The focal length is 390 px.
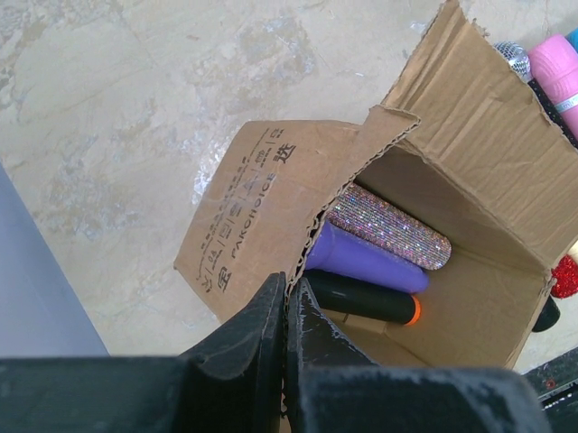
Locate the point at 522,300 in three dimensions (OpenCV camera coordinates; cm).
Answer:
(19.9, 7.2, 32.0)

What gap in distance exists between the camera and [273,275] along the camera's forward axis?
13.7cm

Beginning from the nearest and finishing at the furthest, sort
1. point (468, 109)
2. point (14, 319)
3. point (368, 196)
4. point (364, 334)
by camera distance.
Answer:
1. point (468, 109)
2. point (368, 196)
3. point (364, 334)
4. point (14, 319)

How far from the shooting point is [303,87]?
0.432 m

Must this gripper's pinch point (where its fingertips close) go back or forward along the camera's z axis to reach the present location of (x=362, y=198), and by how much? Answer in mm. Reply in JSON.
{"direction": "forward", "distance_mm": 144}

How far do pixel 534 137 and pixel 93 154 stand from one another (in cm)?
45.2

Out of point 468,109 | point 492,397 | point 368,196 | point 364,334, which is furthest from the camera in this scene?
point 364,334

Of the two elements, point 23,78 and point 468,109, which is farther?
point 23,78

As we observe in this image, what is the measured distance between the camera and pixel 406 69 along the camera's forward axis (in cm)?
18.4

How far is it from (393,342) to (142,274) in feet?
0.974

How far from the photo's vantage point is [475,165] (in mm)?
223

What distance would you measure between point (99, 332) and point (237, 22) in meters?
0.401

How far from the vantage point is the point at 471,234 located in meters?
0.307

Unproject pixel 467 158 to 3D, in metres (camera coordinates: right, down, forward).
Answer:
(0.103, -0.034, 0.219)

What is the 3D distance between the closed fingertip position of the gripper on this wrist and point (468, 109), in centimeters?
13.7

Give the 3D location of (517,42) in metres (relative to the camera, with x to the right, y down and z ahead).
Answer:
(0.242, -0.184, 0.398)

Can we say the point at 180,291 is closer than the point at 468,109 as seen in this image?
No

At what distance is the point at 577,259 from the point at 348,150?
35.1 centimetres

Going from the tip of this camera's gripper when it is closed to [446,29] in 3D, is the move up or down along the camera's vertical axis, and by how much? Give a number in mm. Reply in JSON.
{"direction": "up", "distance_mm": 113}

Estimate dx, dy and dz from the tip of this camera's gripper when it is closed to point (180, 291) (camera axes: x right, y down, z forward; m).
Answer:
(-0.128, 0.063, 0.316)

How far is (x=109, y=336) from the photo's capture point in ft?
1.578

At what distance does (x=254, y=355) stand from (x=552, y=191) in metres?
0.260

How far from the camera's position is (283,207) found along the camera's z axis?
173 millimetres

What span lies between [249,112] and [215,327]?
0.828 feet

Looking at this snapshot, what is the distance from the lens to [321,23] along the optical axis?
1.399ft

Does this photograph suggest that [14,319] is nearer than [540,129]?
No

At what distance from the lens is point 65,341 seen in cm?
47.3
